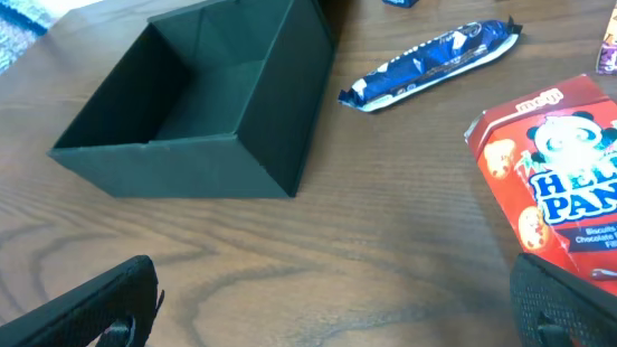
- remaining stroke from the jaw tips to the Hello Panda box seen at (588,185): 7 cm
- Euclidean distance to the small blue packet seen at (466,47) from fingertips: 24 cm
- fingertip-to-Hello Panda box lateral offset: right by 12 cm
